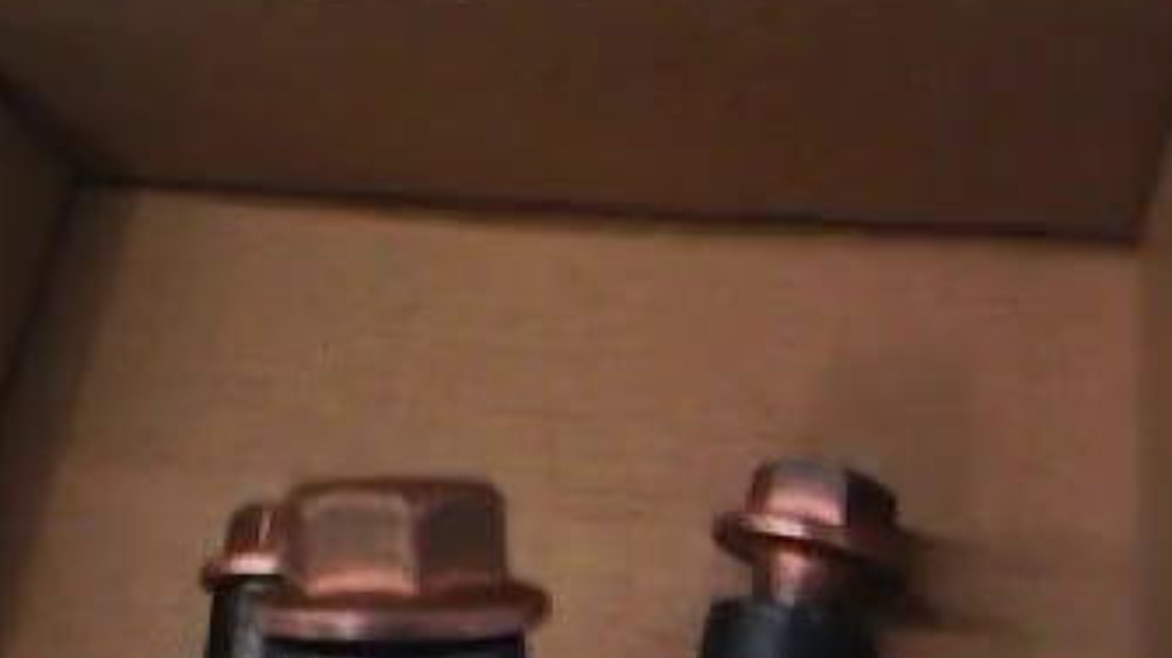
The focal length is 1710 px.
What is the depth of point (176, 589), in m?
0.204
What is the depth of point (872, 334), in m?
0.195
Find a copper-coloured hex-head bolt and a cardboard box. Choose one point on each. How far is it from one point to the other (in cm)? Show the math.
Copper-coloured hex-head bolt: at (386, 554), depth ≈ 10.7 cm
Cardboard box: at (120, 246), depth ≈ 22.3 cm
Difference across the image ≈ 4.6 cm
Depth difference = 22.3 - 10.7 = 11.6 cm
Straight-line distance = sqrt(difference across the image^2 + depth difference^2) = sqrt(4.6^2 + 11.6^2) = 12.5 cm
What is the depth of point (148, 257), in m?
0.222
